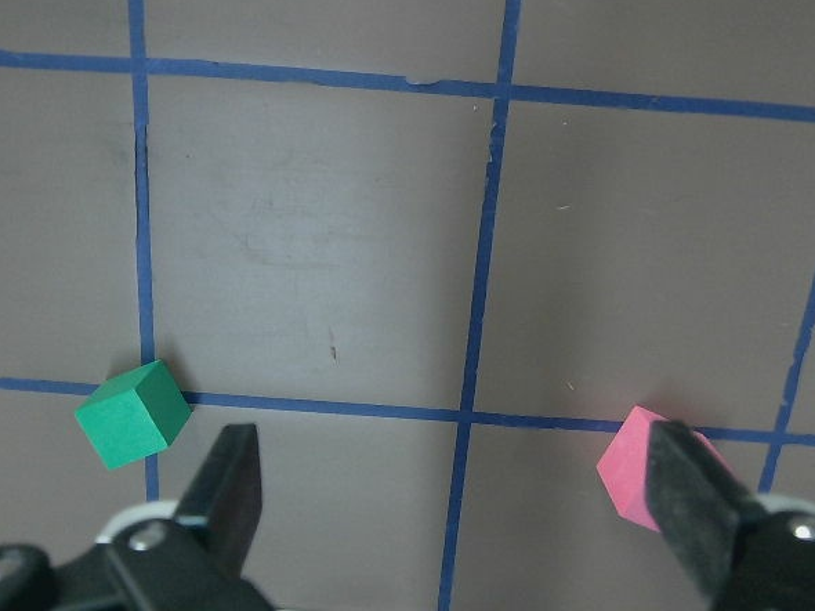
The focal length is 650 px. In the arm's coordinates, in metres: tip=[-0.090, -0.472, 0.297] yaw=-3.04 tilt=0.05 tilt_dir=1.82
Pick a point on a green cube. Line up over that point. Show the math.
Green cube: pixel (130, 414)
Spot straight below the gripper: (429, 223)
Gap right in the picture ≈ -0.202 m
Gap up in the picture ≈ -0.119 m
Picture right, in the arm's axes = (cos(yaw), sin(yaw)) = (cos(-3.04), sin(-3.04)) = (-0.995, -0.101)
Picture up, in the arm's axes = (-sin(yaw), cos(yaw)) = (0.101, -0.995)
Move = gap right × picture right + gap up × picture up = -0.202 × (-0.995, -0.101) + (-0.119) × (0.101, -0.995) = (0.189, 0.139) m
Target = tip + move = (-0.090, -0.472) + (0.189, 0.139) = (0.099, -0.333) m
Length of the move = √(0.189² + 0.139²) = 0.235 m
Lined up to begin with (within 0.02 m)? 0.235 ≥ 0.02, so no
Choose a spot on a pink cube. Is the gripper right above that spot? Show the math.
Pink cube: pixel (629, 462)
Spot straight below the gripper: (429, 223)
Gap right in the picture ≈ 0.139 m
Gap up in the picture ≈ -0.166 m
Picture right, in the arm's axes = (cos(yaw), sin(yaw)) = (cos(-3.04), sin(-3.04)) = (-0.995, -0.101)
Picture up, in the arm's axes = (-sin(yaw), cos(yaw)) = (0.101, -0.995)
Move = gap right × picture right + gap up × picture up = 0.139 × (-0.995, -0.101) + (-0.166) × (0.101, -0.995) = (-0.155, 0.151) m
Target = tip + move = (-0.090, -0.472) + (-0.155, 0.151) = (-0.245, -0.321) m
Length of the move = √((-0.155)² + 0.151²) = 0.216 m
Lined up (within 0.02 m)? 0.216 ≥ 0.02, so no
